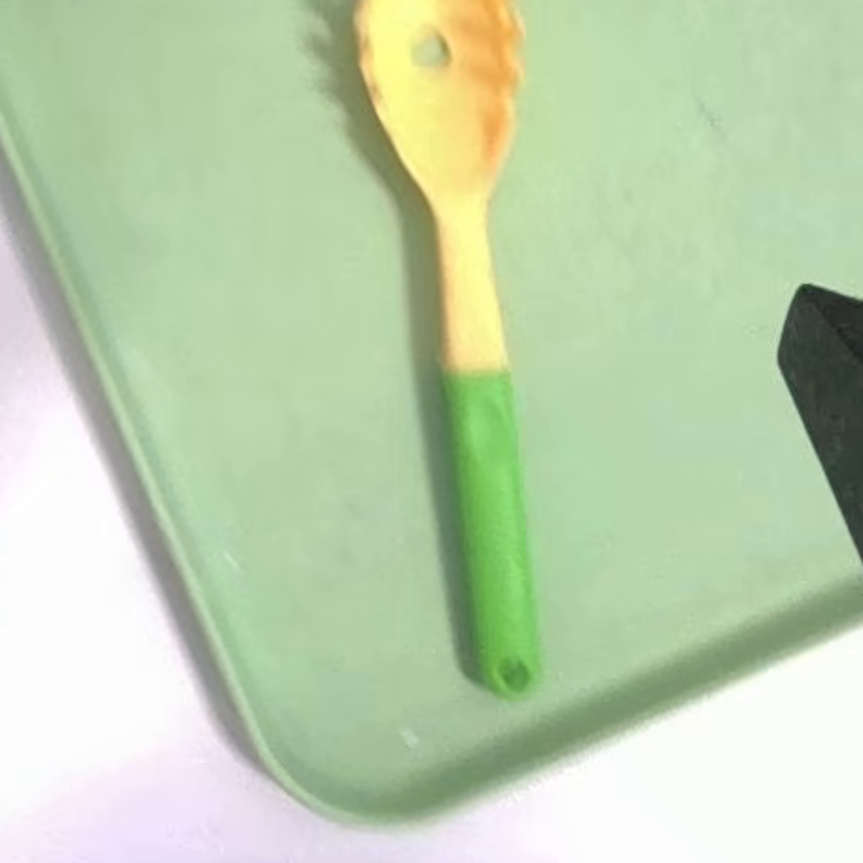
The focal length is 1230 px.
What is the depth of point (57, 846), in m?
0.285
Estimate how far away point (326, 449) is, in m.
0.287
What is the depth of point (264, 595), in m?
0.286
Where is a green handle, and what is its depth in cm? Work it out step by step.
Location: (475, 388)
Edges: (477, 374), (511, 698)
Size in pixels = sqrt((511 - 477)**2 + (698 - 374)**2) = 326 px
Actual size ~ 7.6 cm
Depth = focal length * actual size / size in pixels = 1230 * 7.6 / 326 = 28.7 cm
